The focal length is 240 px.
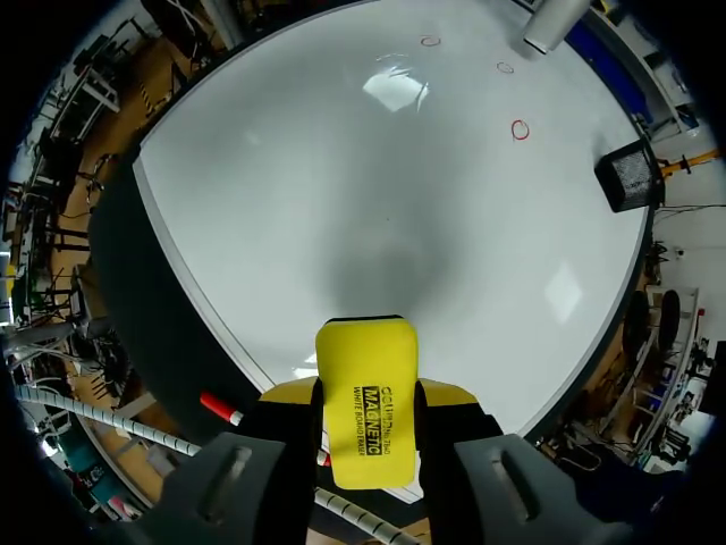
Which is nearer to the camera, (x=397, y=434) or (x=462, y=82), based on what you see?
(x=397, y=434)

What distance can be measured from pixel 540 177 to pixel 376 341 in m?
0.234

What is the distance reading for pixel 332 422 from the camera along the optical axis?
93mm

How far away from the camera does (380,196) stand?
0.589ft

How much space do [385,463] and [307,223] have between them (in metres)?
0.168

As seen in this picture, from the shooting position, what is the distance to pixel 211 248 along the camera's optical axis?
17.5cm

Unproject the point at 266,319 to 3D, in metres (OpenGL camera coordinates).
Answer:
(-0.083, -0.033, -0.178)

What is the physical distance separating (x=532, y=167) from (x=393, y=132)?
0.148m

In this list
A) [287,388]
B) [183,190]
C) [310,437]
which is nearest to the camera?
[310,437]

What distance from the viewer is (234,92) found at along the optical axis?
6.77 inches

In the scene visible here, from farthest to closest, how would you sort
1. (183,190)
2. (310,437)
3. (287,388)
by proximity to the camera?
(183,190)
(287,388)
(310,437)

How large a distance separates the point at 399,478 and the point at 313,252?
0.162m

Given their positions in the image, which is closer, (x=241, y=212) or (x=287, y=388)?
(x=287, y=388)

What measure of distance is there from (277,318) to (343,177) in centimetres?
12.4

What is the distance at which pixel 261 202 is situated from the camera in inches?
6.94

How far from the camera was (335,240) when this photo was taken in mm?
179

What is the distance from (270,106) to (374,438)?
0.273 m

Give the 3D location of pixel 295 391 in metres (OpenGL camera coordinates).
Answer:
(-0.030, -0.046, -0.087)

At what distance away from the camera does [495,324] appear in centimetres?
18.6

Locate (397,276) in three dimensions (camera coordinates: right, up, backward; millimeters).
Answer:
(22, 1, -181)

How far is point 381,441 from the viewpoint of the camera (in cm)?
9.2

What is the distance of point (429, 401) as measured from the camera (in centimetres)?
8.2
